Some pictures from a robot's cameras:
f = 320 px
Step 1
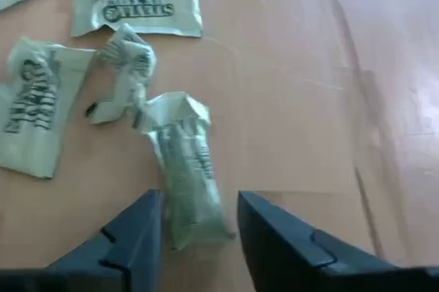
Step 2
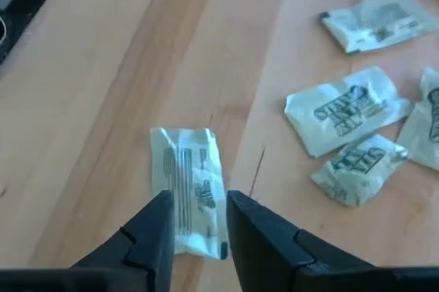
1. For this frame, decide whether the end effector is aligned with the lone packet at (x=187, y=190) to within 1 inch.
yep
